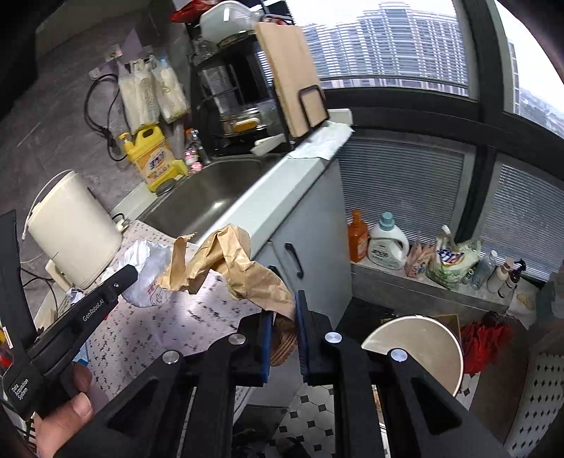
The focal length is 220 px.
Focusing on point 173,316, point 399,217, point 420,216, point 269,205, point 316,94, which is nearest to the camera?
point 173,316

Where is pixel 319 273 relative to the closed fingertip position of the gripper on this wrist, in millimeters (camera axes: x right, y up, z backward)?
(109, -58, -502)

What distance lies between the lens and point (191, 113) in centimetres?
67.4

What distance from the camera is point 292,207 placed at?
1.353 feet

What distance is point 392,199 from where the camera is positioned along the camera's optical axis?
0.72 meters

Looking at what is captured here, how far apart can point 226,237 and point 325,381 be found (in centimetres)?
8.1

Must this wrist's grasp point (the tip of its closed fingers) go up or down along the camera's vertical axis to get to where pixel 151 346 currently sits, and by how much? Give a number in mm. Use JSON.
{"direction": "down", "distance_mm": 110}

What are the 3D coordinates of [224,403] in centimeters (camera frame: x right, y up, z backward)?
(-1.5, -4.3, -4.4)

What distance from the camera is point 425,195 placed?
0.62 metres

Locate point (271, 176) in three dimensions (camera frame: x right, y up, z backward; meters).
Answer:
(-0.023, 0.141, -0.453)

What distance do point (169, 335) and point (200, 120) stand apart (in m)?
0.65

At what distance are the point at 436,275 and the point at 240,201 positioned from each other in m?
0.74

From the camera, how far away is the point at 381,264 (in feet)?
2.72

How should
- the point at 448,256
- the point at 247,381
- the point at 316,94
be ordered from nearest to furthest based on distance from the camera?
1. the point at 247,381
2. the point at 316,94
3. the point at 448,256

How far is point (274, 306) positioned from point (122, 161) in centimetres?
78.3

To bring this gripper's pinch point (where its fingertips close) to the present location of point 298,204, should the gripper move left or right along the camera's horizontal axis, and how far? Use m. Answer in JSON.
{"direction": "right", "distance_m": 0.034}

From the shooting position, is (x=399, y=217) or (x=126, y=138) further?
(x=399, y=217)

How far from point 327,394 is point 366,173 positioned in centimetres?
99.7

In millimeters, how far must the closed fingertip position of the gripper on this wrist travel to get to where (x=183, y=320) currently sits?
201

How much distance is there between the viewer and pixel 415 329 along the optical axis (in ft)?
1.26

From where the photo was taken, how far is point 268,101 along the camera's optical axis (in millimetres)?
464

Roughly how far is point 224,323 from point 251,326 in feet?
0.67

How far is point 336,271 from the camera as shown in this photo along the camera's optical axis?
76.0 centimetres

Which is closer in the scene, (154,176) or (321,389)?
(154,176)

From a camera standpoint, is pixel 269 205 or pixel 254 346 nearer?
pixel 254 346

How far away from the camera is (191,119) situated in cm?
69.9

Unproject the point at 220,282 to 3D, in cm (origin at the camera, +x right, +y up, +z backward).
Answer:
(-8.9, -5.9, -29.9)
